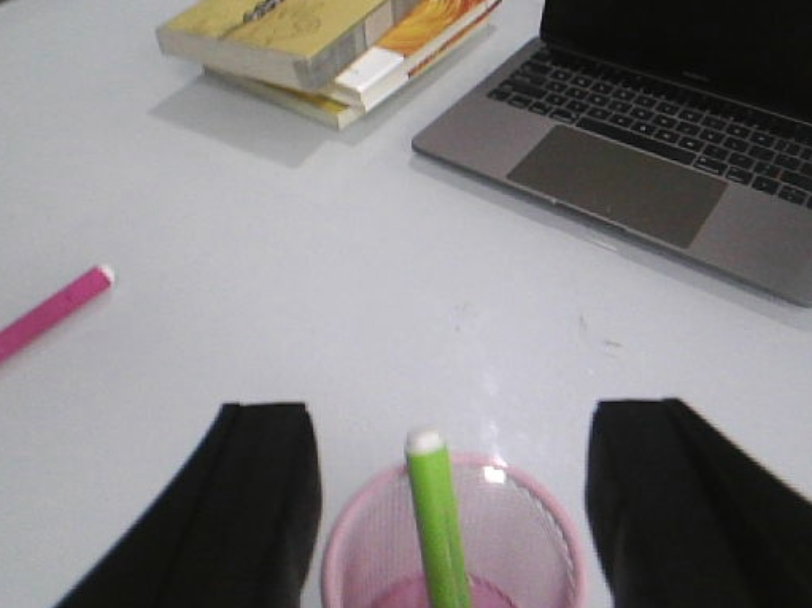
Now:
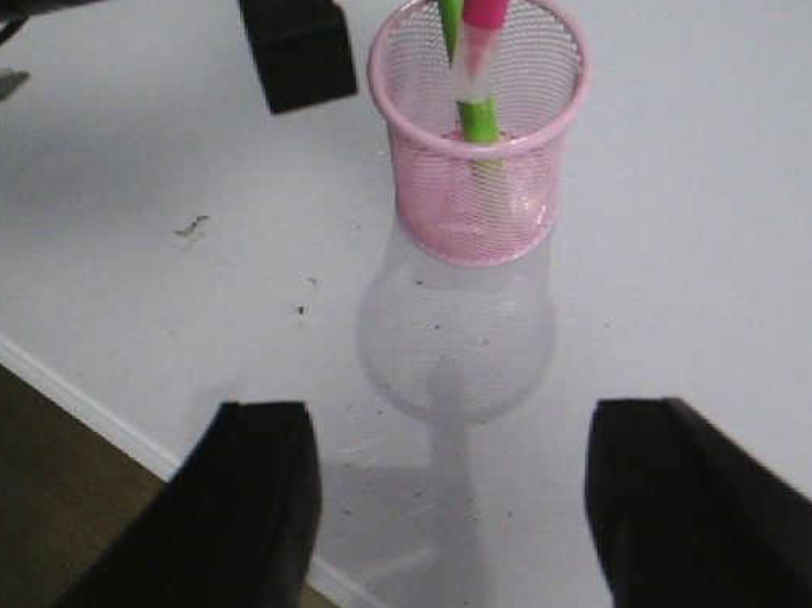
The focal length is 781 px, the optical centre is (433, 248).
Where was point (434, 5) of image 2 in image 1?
[407, 481]
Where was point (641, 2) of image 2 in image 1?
hidden
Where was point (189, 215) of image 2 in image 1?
out of view
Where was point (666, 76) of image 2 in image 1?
hidden
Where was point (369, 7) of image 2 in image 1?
[340, 403]
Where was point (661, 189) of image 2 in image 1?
out of view
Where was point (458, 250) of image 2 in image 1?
out of view
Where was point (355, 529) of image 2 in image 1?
out of view
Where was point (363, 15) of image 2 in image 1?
[333, 412]
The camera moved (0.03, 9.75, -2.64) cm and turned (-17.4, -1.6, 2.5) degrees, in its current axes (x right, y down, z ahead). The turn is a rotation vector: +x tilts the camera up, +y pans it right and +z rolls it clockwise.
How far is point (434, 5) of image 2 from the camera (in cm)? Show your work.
Same point in image 1: (407, 481)
Lens distortion: small
Without the rotation = (407, 481) rotated by (17.4, 1.6, -2.5) degrees = (434, 238)
Parallax in y = 238 - 5 = 233 px
Pixels from centre = 238 - 248 = -10 px
Depth = (focal length * move down - pixels from centre * move ahead) / parallax = (781 * 9.75 - (-10) * (-2.64)) / 233 = (7614.75 - 26.4) / 233 = 7588.35 / 233 = 32.6 cm
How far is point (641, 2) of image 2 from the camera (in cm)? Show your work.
Same point in image 1: hidden, so can't triangulate
Estimated depth ~ 46.2 cm
